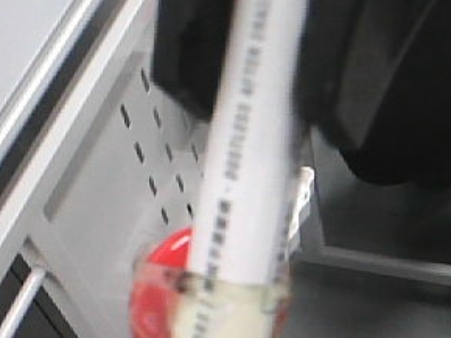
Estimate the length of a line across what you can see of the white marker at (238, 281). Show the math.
True size ≈ 1.1 cm
Opposite edges: (191, 273), (279, 289)
Apparent size = √((279 − 191)² + (289 − 273)²) = 89 px
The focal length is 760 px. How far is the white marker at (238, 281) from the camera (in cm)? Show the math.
Depth = focal length × true size ÷ apparent size = 760 × 1.1 ÷ 89 = 9.4 cm
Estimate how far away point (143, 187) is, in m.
0.63
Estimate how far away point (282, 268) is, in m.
0.10
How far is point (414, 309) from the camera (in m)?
1.24
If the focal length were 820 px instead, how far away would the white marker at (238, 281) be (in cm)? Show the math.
Depth = focal length × true size ÷ apparent size = 820 × 1.1 ÷ 89 = 10.1 cm
